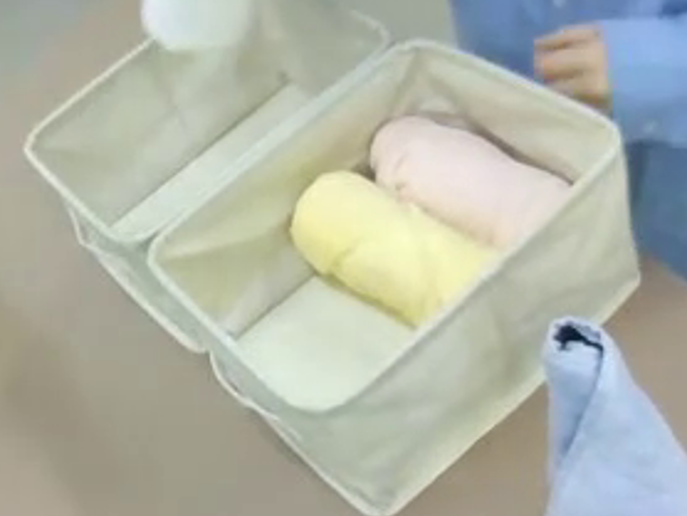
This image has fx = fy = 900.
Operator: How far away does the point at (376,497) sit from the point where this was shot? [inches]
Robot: 22.7
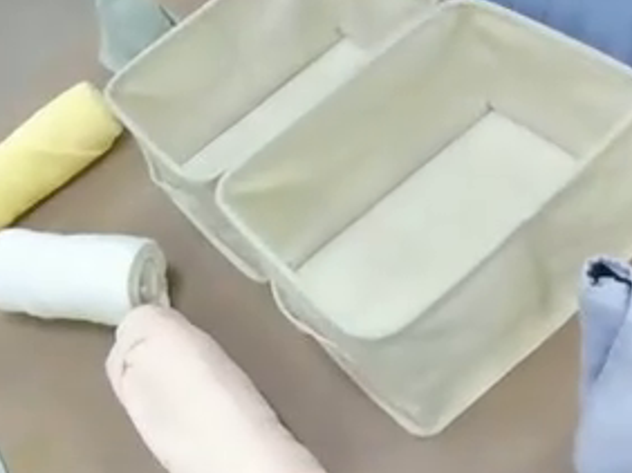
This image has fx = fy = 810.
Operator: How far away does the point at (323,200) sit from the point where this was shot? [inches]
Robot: 27.8
